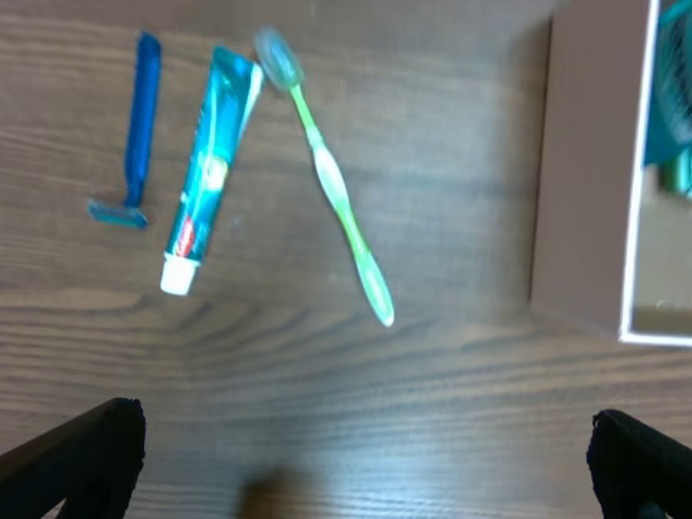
the point at (267, 384) / the point at (671, 479) distance (inches): 10
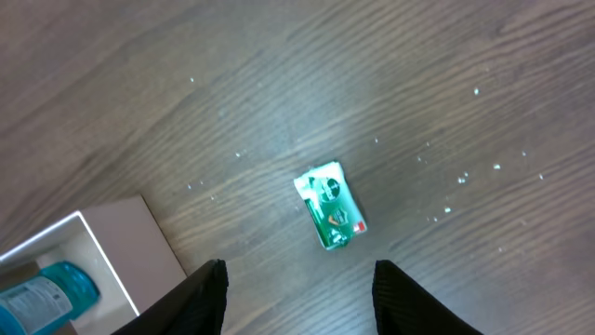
the point at (254, 15) / the point at (126, 129) distance (inches): 9
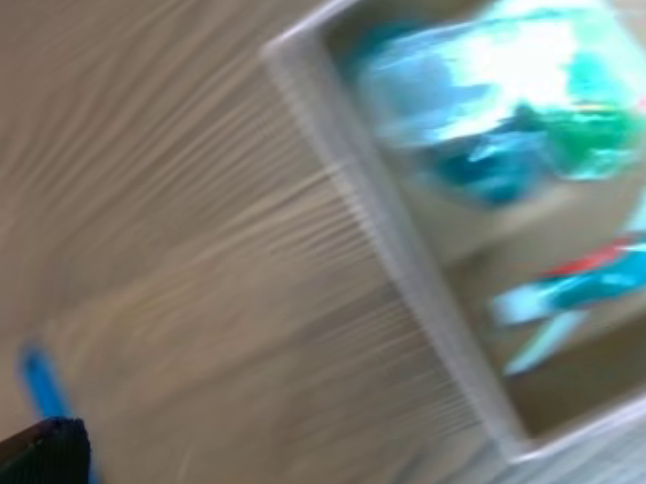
the point at (233, 211) / the point at (89, 402) distance (inches): 6
